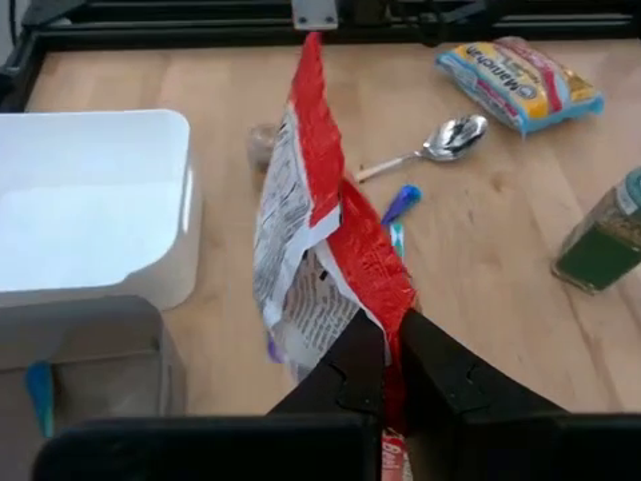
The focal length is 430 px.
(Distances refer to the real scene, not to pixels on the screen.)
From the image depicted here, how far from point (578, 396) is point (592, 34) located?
17.92 inches

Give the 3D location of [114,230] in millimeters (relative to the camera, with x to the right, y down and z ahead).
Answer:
(-174, -8, 372)

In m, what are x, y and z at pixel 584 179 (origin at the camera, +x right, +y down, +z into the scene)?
(0.258, -0.059, 0.408)

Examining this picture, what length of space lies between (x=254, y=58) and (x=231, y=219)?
0.220 m

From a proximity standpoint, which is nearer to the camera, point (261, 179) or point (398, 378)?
point (398, 378)

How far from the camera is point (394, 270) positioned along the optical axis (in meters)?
0.102

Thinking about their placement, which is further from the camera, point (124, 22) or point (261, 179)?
point (124, 22)

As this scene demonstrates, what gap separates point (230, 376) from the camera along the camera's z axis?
1.029 feet

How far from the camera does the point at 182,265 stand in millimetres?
311

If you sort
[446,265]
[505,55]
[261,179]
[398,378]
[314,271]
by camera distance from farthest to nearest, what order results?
[505,55]
[261,179]
[446,265]
[314,271]
[398,378]

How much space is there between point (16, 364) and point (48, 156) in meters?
0.166

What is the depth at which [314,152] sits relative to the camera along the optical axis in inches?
4.75

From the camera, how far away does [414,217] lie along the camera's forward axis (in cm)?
38.5

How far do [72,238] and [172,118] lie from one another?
135 millimetres

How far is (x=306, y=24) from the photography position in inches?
19.54

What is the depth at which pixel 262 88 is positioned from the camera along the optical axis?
470 millimetres

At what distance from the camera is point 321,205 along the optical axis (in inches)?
4.41
